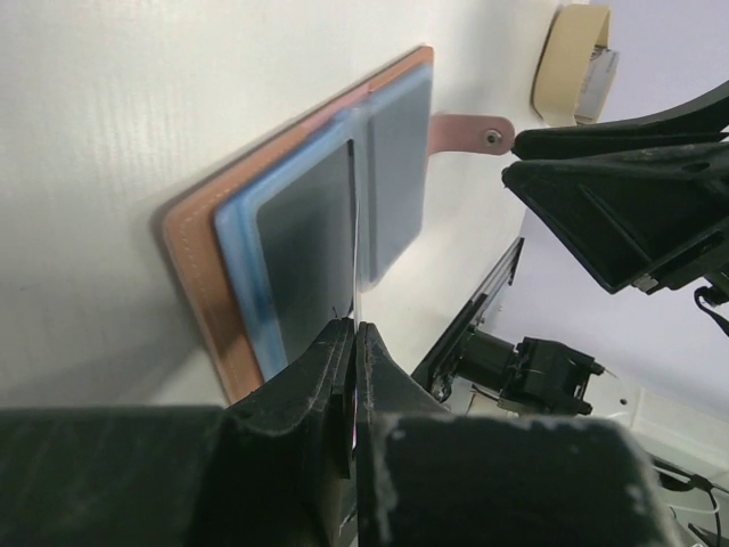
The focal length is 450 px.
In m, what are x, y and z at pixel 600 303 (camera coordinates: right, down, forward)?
(0.405, 0.045, 0.774)

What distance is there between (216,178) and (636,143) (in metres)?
0.225

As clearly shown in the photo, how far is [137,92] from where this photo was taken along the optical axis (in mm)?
94

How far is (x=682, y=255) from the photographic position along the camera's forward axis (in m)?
0.213

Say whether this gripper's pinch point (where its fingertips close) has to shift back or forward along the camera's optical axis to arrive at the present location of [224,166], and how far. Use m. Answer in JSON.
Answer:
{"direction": "back", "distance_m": 0.027}

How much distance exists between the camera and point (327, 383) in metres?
0.090

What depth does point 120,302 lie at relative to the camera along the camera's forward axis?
0.108 metres

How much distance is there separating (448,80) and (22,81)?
0.688 ft

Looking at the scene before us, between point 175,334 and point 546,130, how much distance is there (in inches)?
9.00

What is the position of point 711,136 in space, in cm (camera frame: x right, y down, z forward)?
(17.5, -7.3, 22.6)

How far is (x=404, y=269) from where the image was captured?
288mm

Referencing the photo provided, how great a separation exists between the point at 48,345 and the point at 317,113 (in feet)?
0.338

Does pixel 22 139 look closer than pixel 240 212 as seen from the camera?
Yes

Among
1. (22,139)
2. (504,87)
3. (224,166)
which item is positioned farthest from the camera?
(504,87)

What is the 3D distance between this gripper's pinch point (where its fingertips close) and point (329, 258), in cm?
4.0

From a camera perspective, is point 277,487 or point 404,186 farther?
point 404,186

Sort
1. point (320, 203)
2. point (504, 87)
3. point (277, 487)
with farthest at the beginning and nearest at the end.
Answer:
1. point (504, 87)
2. point (320, 203)
3. point (277, 487)

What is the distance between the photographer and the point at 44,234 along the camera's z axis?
8.7 cm

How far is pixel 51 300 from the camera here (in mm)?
93

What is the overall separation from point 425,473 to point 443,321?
1.391ft

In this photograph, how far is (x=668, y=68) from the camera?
0.581 meters

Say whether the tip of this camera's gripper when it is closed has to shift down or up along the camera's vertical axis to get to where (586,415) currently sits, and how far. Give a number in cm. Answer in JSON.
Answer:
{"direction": "down", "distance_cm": 12.8}

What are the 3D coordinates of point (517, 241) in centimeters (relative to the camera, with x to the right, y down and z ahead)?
(25.3, -6.3, 75.9)

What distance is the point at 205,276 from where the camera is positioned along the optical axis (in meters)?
0.126

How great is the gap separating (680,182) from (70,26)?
0.221m

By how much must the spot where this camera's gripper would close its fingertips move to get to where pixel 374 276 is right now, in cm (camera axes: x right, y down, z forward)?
(0.7, -1.7, 7.5)

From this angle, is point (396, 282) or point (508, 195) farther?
point (508, 195)
